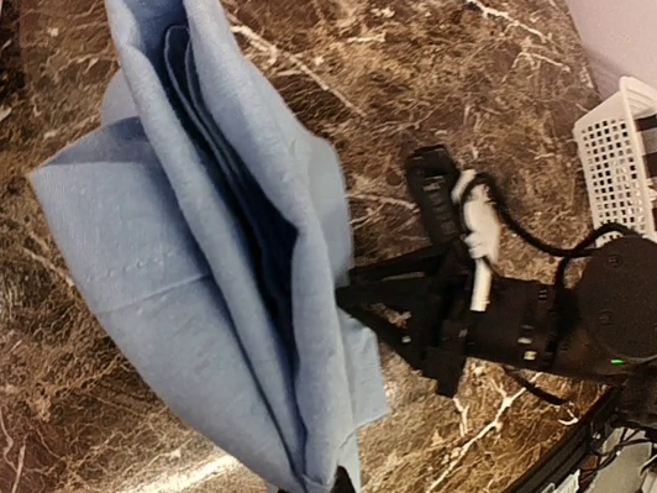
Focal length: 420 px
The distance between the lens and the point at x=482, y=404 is 39.1 cm.
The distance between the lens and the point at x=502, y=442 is 40.5 cm.
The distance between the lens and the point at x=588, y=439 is 49.6 cm.
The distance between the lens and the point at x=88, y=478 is 22.3 cm.
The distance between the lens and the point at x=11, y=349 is 21.0 cm.
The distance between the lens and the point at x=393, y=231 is 35.0 cm.
